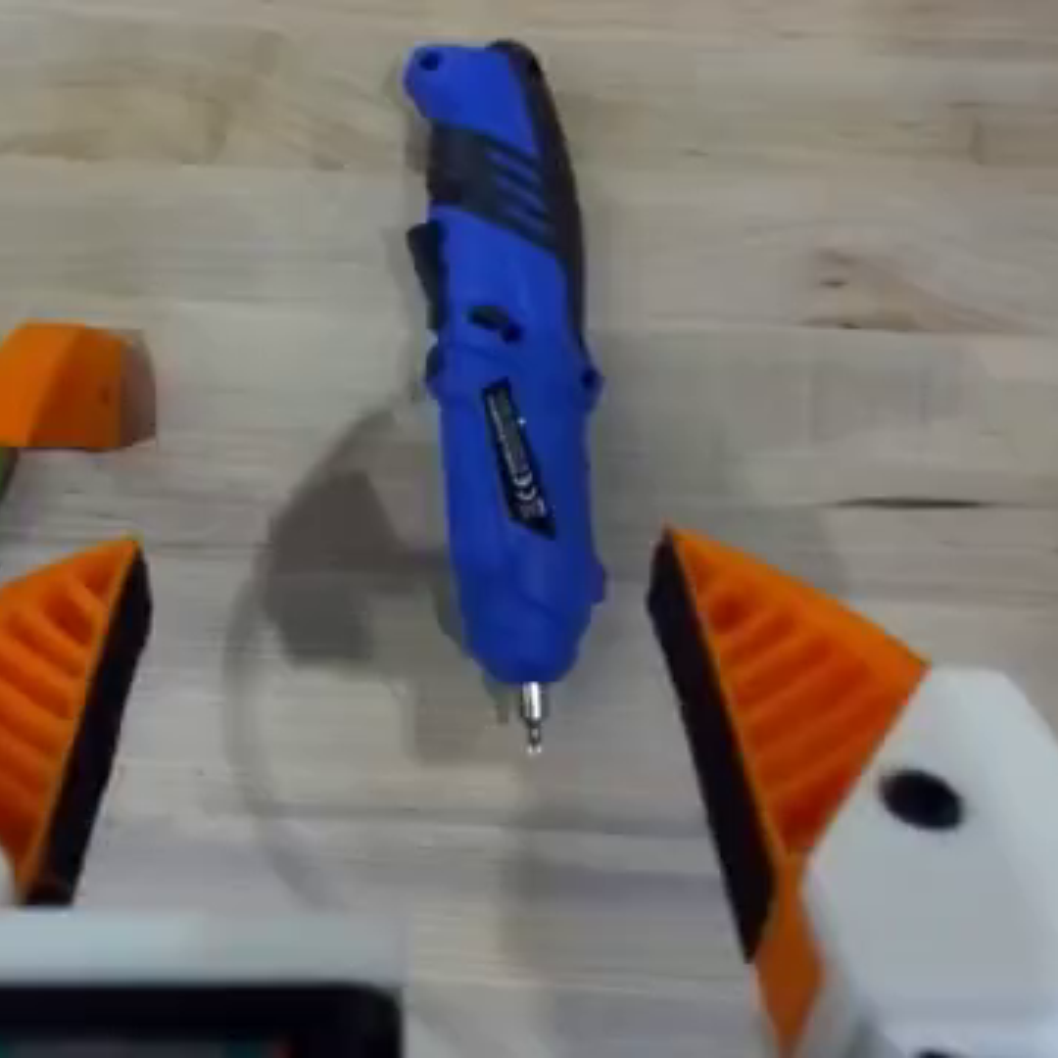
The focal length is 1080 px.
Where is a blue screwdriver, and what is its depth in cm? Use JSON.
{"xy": [515, 380], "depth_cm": 33.1}
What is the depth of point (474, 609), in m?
0.340
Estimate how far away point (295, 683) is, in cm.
38.1
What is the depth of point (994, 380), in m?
0.366
